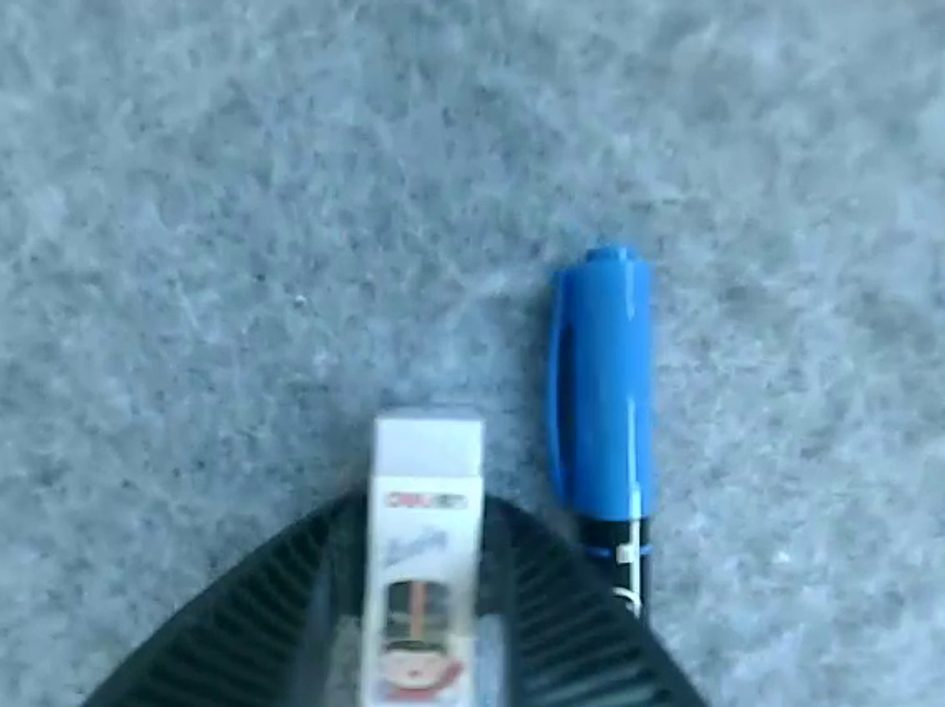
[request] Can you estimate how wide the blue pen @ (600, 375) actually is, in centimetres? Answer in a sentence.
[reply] Width-wise, the blue pen @ (600, 375) comes in at 1.6 centimetres.
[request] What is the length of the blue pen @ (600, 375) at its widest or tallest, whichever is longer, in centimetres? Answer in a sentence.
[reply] The physical length of the blue pen @ (600, 375) comes to roughly 4.8 centimetres.
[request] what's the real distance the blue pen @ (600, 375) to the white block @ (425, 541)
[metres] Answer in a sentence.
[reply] The blue pen @ (600, 375) and the white block @ (425, 541) are 0.035 metres apart.
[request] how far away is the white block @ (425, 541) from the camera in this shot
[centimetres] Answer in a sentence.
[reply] In camera coordinates, the white block @ (425, 541) has a depth of 10.6 centimetres.
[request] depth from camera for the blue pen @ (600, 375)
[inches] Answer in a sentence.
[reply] Measured from the camera, the blue pen @ (600, 375) is 4.4 inches away.
